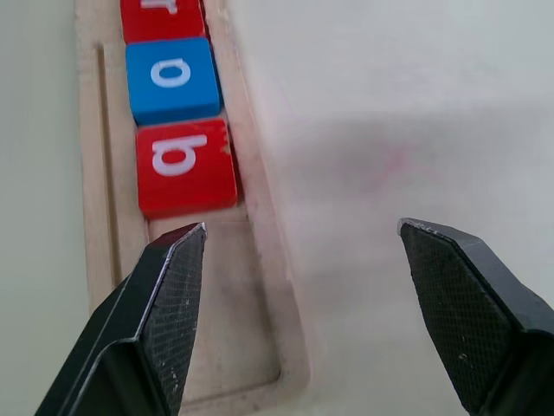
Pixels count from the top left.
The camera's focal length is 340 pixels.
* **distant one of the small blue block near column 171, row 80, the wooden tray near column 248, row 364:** small blue block
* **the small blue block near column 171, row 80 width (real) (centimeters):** 3
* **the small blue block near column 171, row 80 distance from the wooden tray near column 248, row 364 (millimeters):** 99
